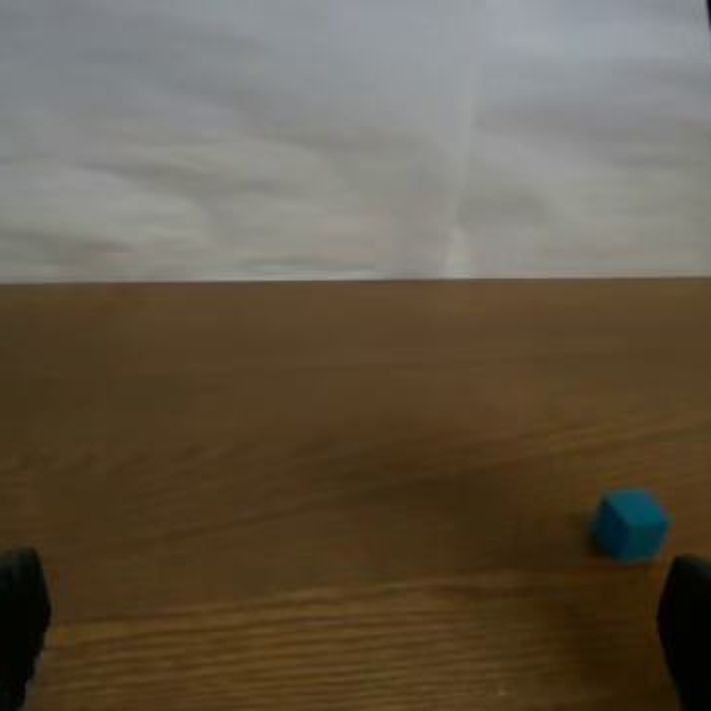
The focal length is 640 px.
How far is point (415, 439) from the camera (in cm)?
43.2
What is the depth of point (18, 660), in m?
0.092
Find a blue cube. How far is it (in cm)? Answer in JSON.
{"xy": [627, 524], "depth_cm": 34.1}
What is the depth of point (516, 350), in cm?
55.2
